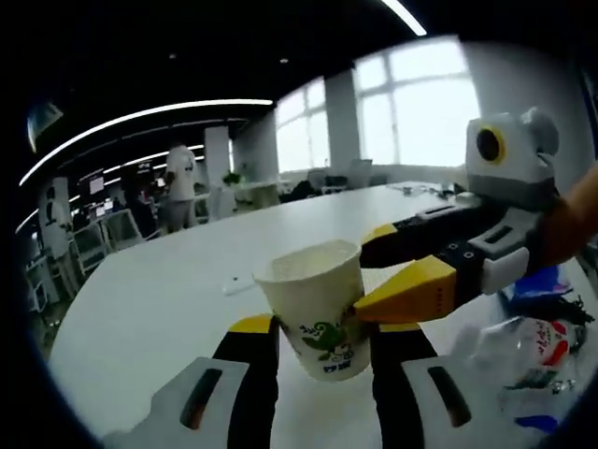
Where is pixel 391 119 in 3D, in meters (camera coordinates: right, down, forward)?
(0.965, -1.474, 2.195)

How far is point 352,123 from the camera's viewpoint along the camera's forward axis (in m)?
2.665

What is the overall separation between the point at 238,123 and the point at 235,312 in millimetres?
6576

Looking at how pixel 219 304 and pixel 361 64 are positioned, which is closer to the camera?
pixel 219 304

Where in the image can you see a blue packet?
(541, 281)

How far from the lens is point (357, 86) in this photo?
2.365 meters

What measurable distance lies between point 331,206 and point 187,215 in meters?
2.215

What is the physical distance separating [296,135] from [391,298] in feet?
13.642

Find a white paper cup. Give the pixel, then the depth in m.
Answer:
(308, 289), 0.085 m

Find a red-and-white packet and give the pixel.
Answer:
(528,350)

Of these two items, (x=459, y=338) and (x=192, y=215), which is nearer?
(x=459, y=338)

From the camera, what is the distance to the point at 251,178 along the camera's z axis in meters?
5.533

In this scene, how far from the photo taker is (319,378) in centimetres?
9.7

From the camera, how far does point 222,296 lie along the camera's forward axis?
0.846ft

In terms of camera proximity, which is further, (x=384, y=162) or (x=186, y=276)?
(x=384, y=162)

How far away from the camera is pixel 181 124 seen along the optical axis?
344.8 cm

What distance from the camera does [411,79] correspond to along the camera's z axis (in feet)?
5.729

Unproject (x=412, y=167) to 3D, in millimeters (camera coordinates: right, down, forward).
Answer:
(1171, -789, 2199)

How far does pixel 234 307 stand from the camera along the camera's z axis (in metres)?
0.236

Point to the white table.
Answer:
[150, 299]

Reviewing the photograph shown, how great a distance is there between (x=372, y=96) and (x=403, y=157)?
1.003 meters
